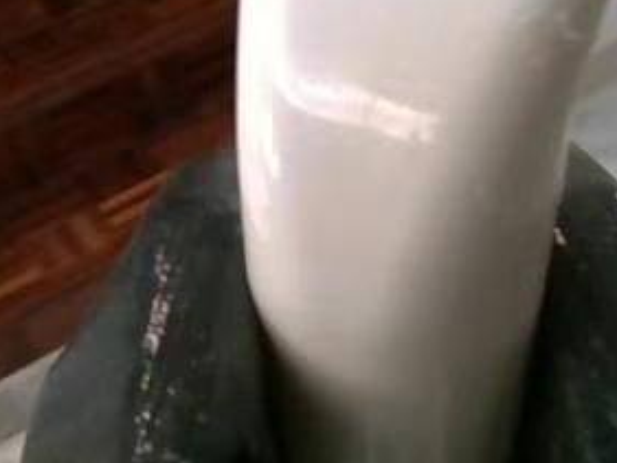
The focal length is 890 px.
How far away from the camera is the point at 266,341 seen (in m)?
0.064

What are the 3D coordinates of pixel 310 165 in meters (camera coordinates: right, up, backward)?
(0.000, 0.004, -0.058)

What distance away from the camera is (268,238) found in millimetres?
61

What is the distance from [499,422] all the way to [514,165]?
0.068 feet

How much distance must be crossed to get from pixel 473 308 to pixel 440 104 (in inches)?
0.56

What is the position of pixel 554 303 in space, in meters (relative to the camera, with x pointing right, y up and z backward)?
(0.018, -0.005, -0.066)

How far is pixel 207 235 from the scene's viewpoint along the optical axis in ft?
0.212

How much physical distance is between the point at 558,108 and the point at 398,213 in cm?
1.2

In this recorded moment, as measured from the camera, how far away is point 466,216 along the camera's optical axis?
5.7 cm

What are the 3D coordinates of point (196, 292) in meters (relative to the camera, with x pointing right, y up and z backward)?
(-0.008, -0.004, -0.061)

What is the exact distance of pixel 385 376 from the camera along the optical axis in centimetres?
6.2

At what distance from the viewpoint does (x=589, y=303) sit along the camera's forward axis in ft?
0.210

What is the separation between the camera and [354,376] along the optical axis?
0.062m

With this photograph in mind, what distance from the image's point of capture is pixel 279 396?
0.213 feet

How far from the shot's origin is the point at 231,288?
0.062 metres
